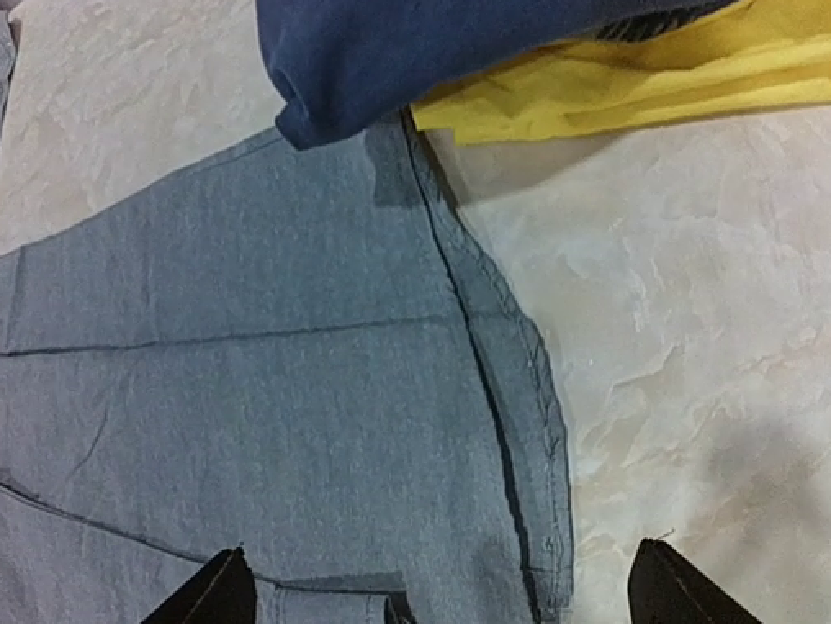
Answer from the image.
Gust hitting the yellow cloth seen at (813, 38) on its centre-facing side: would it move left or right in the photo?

Right.

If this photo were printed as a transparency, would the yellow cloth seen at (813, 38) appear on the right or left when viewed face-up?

Right.

